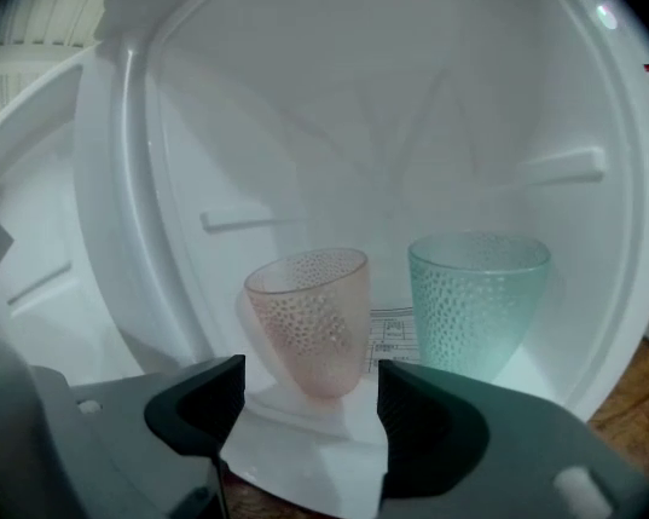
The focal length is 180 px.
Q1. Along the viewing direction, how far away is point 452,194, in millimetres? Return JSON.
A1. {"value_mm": 168}

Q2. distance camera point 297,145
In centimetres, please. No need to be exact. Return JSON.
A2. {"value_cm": 21}

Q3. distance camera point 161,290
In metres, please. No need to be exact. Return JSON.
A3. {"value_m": 0.09}

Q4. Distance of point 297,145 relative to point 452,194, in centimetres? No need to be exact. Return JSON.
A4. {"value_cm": 18}

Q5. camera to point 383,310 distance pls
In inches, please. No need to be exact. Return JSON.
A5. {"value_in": 9}

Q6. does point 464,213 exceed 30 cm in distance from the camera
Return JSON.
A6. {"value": false}

